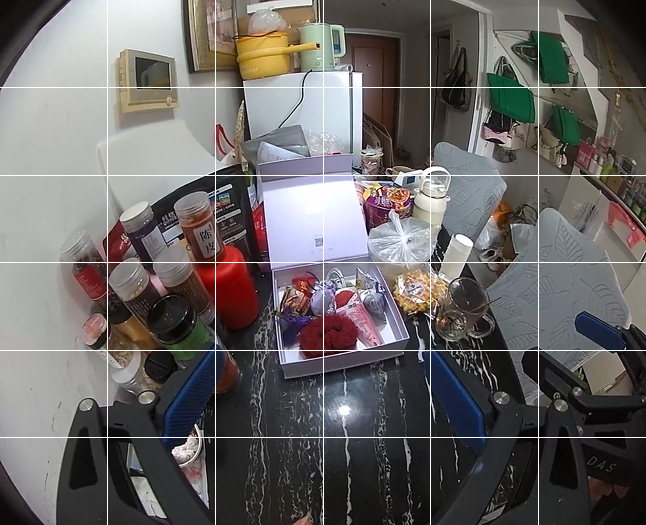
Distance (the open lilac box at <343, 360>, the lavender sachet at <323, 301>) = 116 millimeters
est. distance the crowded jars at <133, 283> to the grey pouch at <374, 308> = 416 millimeters
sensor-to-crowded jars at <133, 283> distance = 266 millimeters
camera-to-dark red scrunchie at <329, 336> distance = 418 millimeters
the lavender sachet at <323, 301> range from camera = 457 millimeters
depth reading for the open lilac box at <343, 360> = 396 millimeters
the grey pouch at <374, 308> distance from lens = 472 millimeters
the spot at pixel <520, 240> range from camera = 1384 millimeters
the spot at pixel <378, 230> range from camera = 547 millimeters
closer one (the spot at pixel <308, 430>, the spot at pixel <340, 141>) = the spot at pixel <308, 430>
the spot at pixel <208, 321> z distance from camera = 383 millimeters
